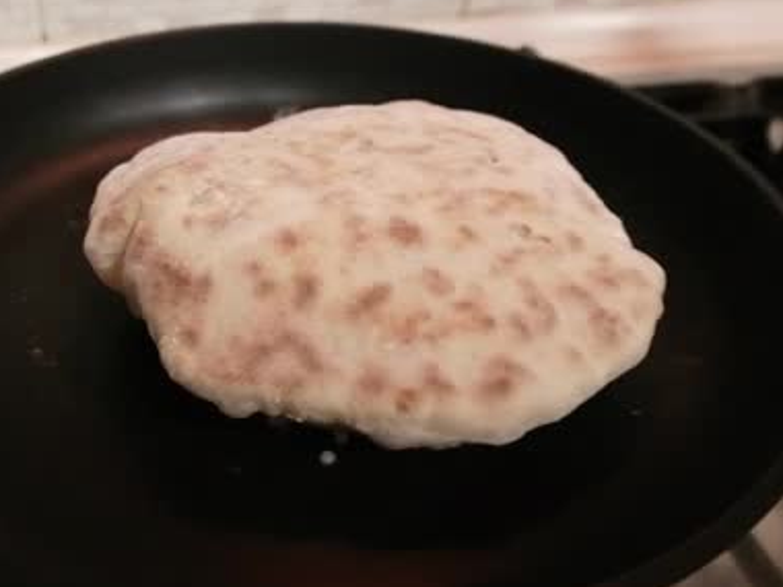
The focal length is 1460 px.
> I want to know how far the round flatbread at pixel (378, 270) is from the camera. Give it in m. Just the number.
0.345
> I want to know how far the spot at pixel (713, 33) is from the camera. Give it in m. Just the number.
0.569
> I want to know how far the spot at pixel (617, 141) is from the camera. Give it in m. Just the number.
0.430
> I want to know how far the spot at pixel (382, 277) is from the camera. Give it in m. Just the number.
0.344
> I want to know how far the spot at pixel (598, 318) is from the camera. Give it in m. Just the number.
0.341
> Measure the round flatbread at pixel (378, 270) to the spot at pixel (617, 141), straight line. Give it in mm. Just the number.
123
